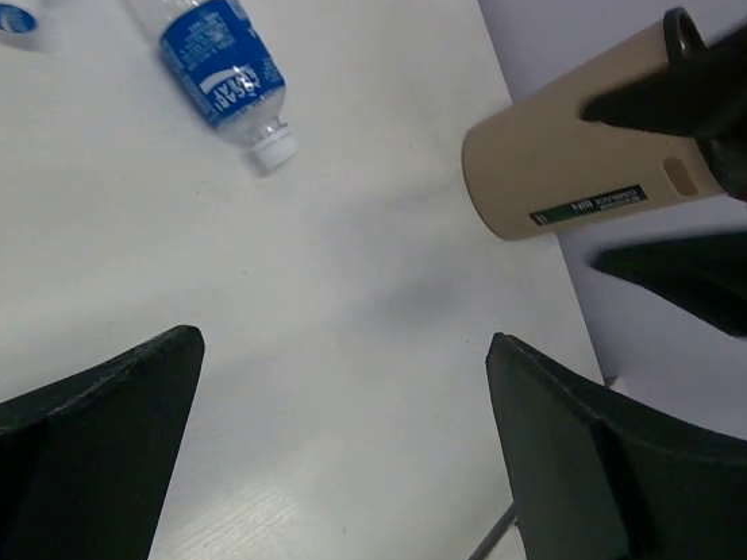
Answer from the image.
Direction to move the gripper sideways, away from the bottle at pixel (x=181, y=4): right.
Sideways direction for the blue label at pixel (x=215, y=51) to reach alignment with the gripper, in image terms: right.
